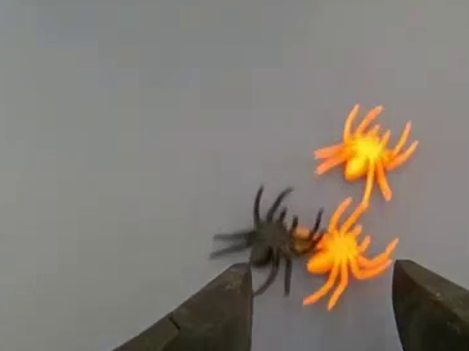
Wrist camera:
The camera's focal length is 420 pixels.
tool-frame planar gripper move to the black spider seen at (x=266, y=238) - 0.6 inches left, 0.1 inches up
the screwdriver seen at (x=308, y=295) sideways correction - screwdriver not found
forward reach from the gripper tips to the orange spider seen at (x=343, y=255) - 0.8 inches
